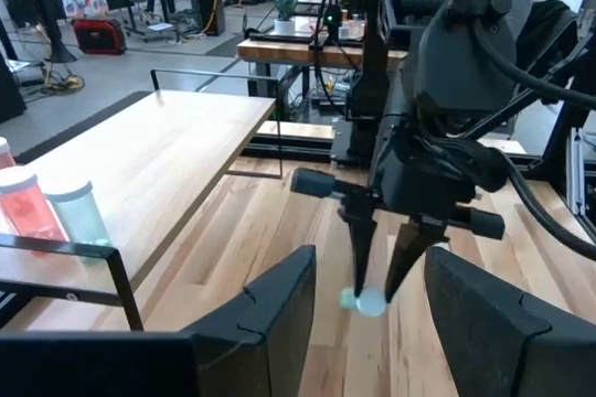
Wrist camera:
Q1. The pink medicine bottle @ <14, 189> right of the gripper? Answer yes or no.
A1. no

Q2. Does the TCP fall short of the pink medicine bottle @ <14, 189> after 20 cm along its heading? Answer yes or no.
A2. no

